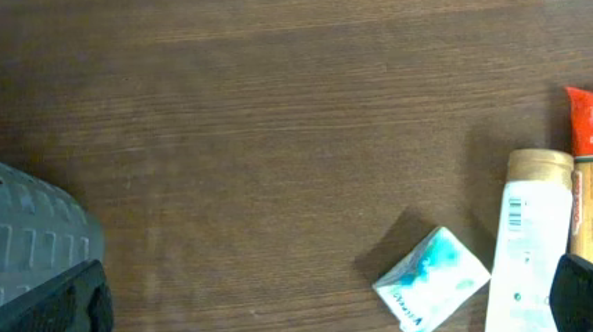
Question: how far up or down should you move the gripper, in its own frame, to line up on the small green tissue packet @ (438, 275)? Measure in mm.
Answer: Down: 178mm.

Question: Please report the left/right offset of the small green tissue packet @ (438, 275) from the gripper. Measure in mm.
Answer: Right: 79mm.

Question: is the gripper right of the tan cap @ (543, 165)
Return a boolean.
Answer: False

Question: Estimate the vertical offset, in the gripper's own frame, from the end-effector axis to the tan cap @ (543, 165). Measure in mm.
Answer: Down: 107mm.

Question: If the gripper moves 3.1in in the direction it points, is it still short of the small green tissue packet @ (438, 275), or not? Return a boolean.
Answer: True

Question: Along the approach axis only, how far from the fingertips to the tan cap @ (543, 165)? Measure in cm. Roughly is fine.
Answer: Approx. 22cm.

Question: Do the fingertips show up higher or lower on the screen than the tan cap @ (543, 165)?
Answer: Lower.

